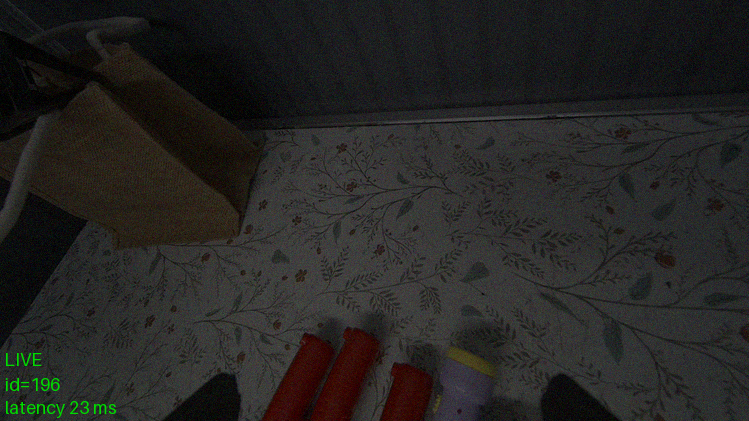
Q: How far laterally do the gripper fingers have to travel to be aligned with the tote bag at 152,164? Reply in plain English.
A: The off-center distance of the tote bag at 152,164 from the gripper centerline is 303 mm to the left.
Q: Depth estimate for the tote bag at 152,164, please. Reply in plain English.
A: Relative to the camera, the tote bag at 152,164 sits at a depth of 391 mm.
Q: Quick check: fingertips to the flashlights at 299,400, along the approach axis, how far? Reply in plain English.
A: The forward distance from the fingertips along the tool axis to the flashlights at 299,400 is 136 mm.
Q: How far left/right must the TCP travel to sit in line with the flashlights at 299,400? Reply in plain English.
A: The off-center distance of the flashlights at 299,400 from the gripper centerline is 95 mm to the left.
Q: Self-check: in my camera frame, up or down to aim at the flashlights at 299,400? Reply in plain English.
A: To be aimed dead at the flashlights at 299,400, I should move in my camera view down.
